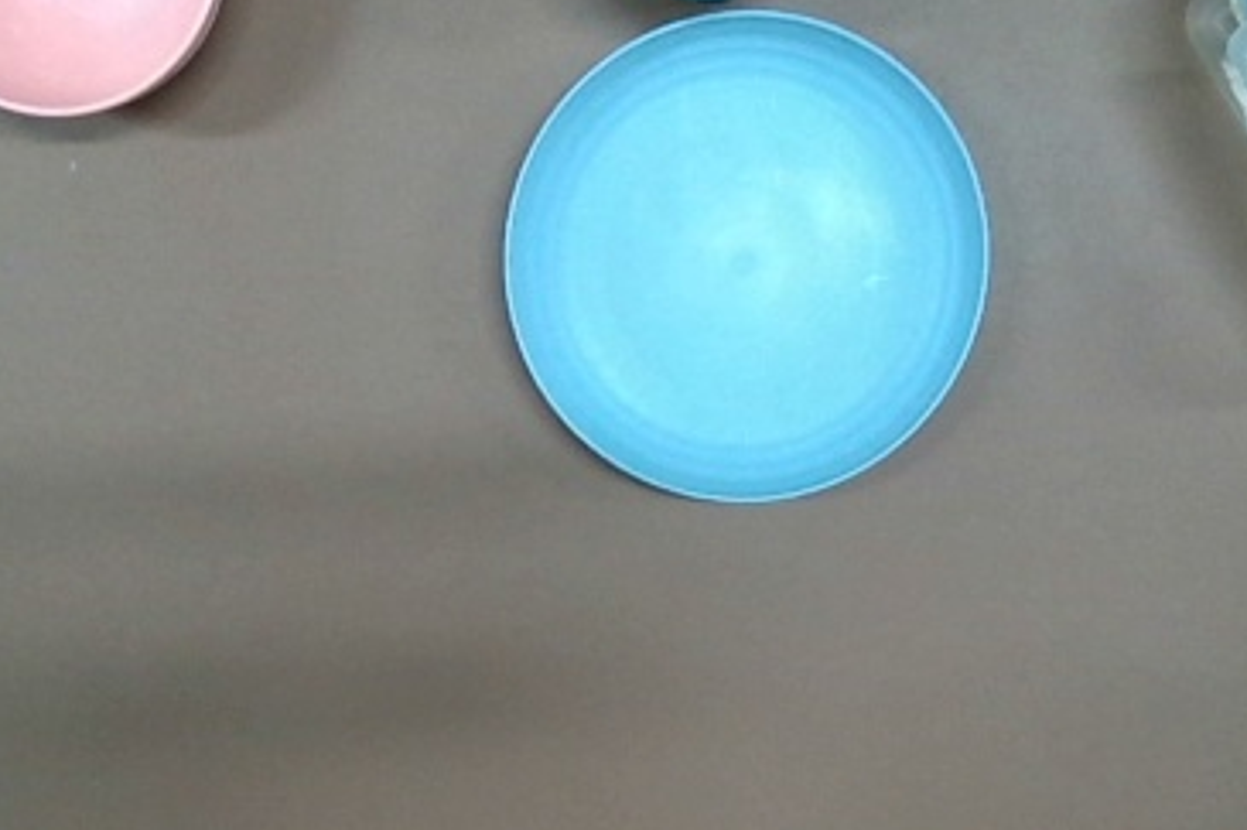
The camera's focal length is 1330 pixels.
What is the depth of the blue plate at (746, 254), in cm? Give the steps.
Real size ≈ 20.2 cm
Edges: (721, 14), (769, 500)
Size in the image = √((769 − 721)² + (500 − 14)²) = 488 px
Distance from the camera = focal length × real size / size in the image = 1330 × 20.2 / 488 = 55.1 cm
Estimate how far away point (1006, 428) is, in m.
0.57
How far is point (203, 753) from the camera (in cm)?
60.4
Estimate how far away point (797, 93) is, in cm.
55.2
